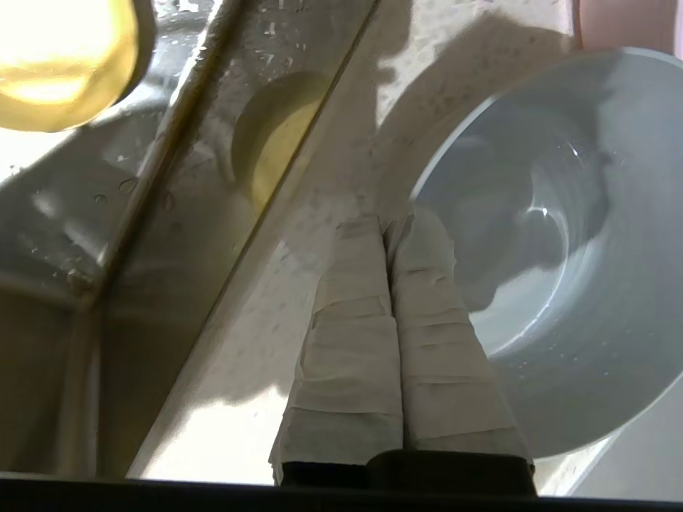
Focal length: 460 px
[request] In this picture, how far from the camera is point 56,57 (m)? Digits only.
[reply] 0.281
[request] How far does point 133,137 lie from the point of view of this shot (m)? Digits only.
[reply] 0.321
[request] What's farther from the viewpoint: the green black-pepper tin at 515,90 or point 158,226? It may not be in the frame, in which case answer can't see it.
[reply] can't see it
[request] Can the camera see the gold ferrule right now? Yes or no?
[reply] no
